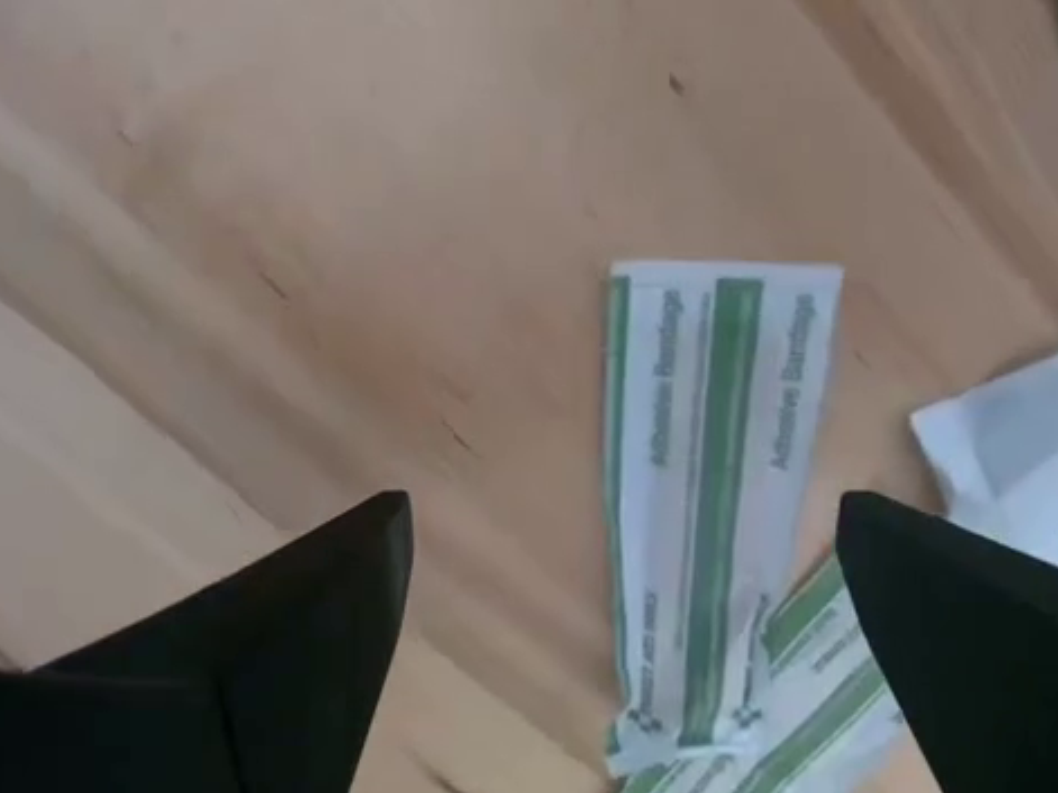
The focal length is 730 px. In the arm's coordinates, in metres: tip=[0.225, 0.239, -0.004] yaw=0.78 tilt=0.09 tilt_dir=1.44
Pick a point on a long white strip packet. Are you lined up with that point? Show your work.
Long white strip packet: pixel (719, 347)
Spot straight below the gripper: (627, 505)
Error right in the picture: about 0.013 m
Error up in the picture: about 0.026 m
Picture right, in the arm's axes = (cos(yaw), sin(yaw)) = (cos(0.78), sin(0.78)) = (0.711, 0.703)
Picture up, in the arm's axes = (-sin(yaw), cos(yaw)) = (-0.703, 0.711)
Move = error right * picture right + error up * picture up = 0.013 * (0.711, 0.703) + 0.026 * (-0.703, 0.711) = (-0.009, 0.028) m
Target = tip + move = (0.225, 0.239) + (-0.009, 0.028) = (0.216, 0.267) m
Length of the move = sqrt((-0.009)^2 + 0.028^2) = 0.029 m
Lined up (within 0.02 m)? 0.029 >= 0.02, so no
